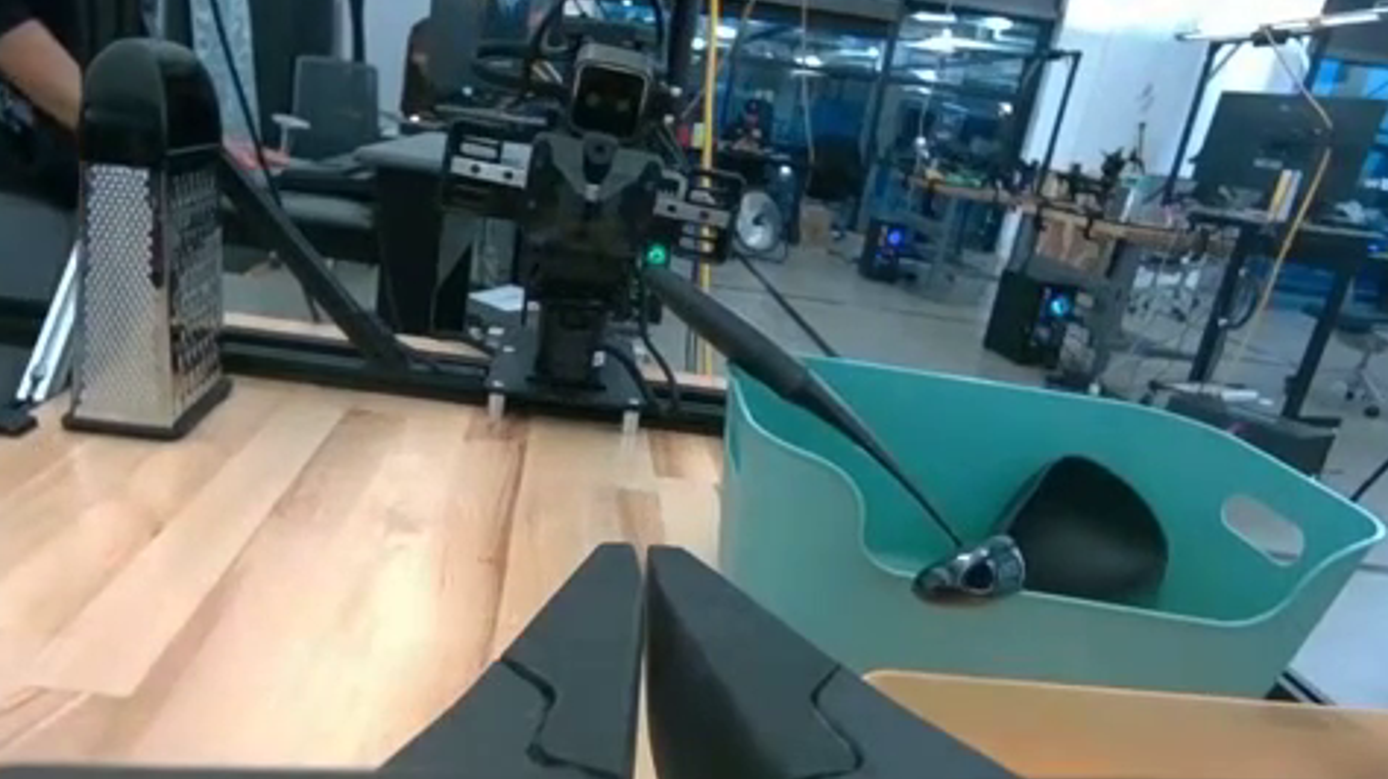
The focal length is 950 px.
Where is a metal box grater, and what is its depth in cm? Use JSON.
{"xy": [150, 385], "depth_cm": 62.0}
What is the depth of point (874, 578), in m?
0.397
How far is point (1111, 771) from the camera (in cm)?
34.7
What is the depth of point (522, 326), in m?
0.835
